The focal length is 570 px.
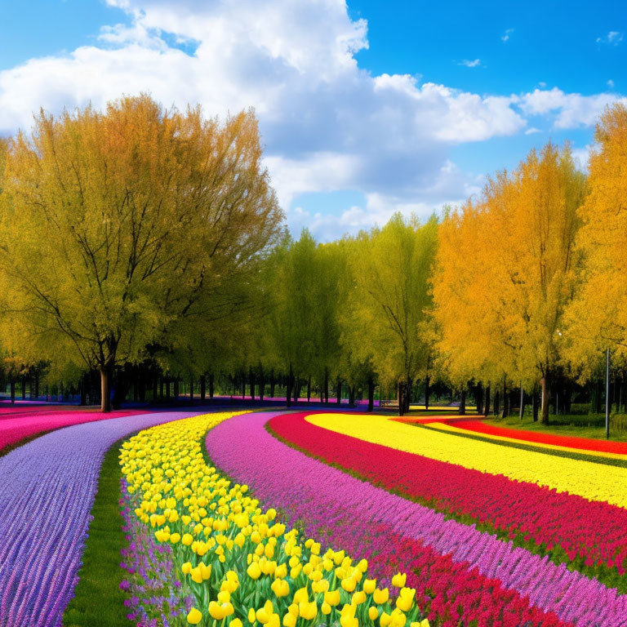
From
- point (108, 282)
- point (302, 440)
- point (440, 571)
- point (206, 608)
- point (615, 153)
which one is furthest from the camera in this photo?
point (108, 282)

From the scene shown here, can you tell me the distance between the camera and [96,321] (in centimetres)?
2455

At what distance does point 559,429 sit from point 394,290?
1312cm

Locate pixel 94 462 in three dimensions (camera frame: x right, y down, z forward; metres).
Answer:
(-4.19, 2.85, 10.94)

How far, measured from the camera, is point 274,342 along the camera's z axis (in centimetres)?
3853

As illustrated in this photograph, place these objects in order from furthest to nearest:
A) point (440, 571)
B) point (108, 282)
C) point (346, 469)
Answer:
point (108, 282), point (346, 469), point (440, 571)

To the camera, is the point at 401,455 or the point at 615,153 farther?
the point at 615,153

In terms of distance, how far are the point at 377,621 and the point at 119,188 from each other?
85.2ft

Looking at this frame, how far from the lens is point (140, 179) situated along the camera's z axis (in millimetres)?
27047

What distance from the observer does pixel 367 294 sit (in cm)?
3547

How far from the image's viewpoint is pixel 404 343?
34.3 metres

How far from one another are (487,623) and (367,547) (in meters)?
1.99

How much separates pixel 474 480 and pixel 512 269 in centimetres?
1849

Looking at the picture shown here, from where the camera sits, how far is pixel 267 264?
35.5m

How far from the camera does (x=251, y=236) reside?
3331 cm

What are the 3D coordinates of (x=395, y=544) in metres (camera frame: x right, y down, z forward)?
(0.83, 2.32, 5.76)

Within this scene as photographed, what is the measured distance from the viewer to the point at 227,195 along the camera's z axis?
3169 centimetres

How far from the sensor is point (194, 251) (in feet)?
92.3

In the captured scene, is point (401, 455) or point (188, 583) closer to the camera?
point (188, 583)

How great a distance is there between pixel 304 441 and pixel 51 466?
6371 millimetres

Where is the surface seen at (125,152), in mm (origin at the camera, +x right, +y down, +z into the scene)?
(-9002, -7713, 27375)

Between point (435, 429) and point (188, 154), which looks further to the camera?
point (188, 154)

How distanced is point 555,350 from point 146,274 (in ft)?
63.9
